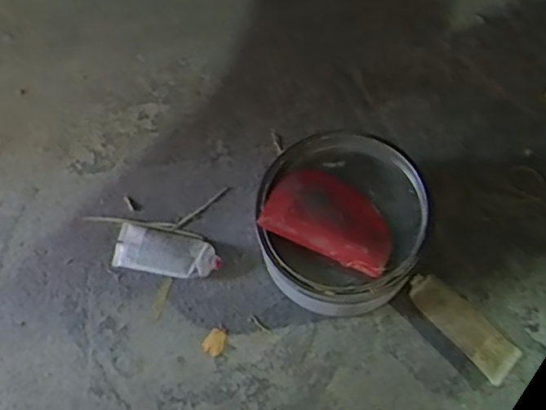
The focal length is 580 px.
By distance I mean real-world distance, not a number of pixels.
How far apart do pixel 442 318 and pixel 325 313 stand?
10.8 centimetres

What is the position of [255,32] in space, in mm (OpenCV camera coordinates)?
(-21, -200, 675)

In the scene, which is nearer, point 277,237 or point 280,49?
point 277,237

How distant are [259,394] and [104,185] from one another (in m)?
0.27

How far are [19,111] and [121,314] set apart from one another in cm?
26.8

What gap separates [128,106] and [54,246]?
6.85 inches

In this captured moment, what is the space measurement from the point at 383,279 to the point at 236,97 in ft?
0.93

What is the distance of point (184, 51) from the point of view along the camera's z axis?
0.68m

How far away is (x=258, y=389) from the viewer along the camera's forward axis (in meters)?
0.55

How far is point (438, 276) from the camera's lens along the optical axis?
55.4cm

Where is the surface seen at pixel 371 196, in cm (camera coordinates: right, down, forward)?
(8.7, -0.8, 51.2)

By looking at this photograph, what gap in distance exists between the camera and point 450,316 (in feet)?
1.75

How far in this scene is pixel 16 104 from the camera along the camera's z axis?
66.6cm

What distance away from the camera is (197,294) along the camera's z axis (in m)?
0.58

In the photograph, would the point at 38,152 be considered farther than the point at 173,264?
Yes

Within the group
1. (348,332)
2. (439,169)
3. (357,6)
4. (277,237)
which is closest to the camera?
(277,237)

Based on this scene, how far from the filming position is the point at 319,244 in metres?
0.49

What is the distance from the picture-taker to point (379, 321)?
1.826 feet

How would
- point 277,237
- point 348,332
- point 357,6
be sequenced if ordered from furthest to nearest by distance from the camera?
point 357,6, point 348,332, point 277,237

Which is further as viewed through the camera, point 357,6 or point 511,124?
point 357,6

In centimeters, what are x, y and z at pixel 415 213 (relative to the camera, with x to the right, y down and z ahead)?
(12.2, 0.7, 49.8)

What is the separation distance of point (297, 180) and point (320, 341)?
0.515 feet

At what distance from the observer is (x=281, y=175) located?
1.711ft
